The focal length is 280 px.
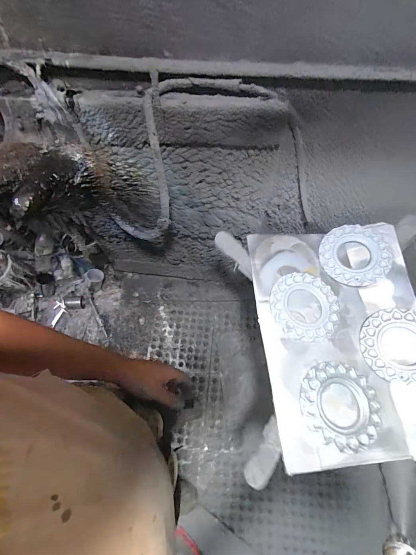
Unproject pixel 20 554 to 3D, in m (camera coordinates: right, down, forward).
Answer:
(-0.119, 0.176, 0.181)

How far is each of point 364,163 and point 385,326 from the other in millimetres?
416

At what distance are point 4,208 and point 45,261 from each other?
2.631 feet

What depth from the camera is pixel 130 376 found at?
49.8 cm

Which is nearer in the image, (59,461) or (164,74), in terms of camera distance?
(59,461)

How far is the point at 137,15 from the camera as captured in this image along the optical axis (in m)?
0.52

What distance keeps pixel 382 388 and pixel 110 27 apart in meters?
0.92

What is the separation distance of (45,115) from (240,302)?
103.0 cm

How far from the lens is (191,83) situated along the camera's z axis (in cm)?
58.4

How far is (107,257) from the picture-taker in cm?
136.3

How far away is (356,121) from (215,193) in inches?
15.00

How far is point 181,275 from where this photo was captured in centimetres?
140.8

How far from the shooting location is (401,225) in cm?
71.7

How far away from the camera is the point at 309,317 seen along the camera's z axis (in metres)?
0.64

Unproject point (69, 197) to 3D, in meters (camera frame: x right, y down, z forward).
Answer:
(-0.356, -0.207, 0.734)

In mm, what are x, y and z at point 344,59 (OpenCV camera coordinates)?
(262, -419, 547)

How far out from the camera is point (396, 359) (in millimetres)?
605

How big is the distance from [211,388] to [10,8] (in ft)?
4.29

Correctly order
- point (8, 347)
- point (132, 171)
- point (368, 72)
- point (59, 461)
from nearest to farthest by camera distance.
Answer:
point (59, 461)
point (8, 347)
point (368, 72)
point (132, 171)

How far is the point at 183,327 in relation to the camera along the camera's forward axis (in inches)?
54.26

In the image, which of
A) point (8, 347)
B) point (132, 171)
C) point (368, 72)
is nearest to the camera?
point (8, 347)

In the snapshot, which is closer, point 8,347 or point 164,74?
point 8,347

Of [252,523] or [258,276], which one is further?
[252,523]
